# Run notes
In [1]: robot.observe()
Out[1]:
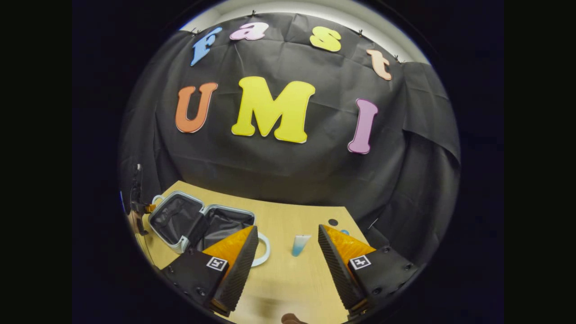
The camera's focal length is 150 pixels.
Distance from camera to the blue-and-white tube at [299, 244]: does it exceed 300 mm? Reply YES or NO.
YES
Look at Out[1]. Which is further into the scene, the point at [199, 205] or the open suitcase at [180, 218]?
The point at [199, 205]
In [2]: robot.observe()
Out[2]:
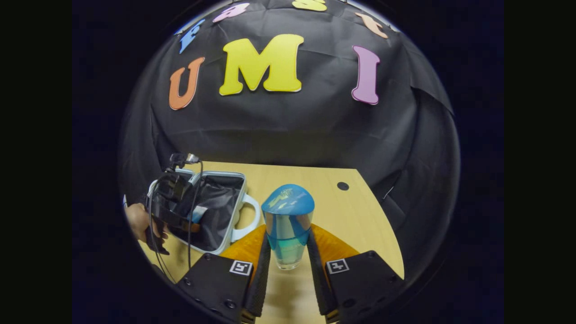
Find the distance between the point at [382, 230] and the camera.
405 mm
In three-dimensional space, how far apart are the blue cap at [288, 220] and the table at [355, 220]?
448 mm
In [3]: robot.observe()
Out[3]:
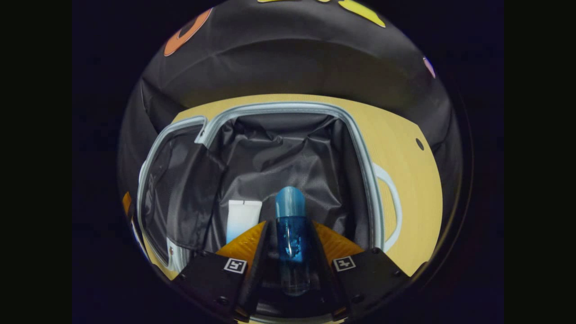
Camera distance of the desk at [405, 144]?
296 mm
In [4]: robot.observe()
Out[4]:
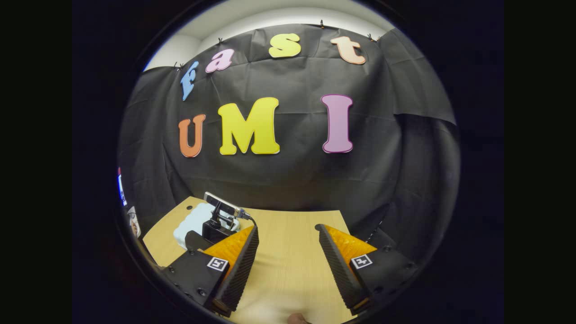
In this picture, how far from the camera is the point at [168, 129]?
807 mm
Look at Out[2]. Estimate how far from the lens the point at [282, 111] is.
588 mm
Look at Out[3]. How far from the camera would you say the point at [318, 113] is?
246 mm
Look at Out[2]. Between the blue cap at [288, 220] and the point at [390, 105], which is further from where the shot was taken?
The point at [390, 105]
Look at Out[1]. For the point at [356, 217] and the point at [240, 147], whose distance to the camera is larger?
The point at [356, 217]
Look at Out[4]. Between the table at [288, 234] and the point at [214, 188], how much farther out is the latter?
218 mm
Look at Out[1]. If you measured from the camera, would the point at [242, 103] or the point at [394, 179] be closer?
The point at [242, 103]
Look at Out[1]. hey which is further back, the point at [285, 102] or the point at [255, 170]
The point at [255, 170]
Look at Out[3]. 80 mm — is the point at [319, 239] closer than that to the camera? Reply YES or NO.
NO
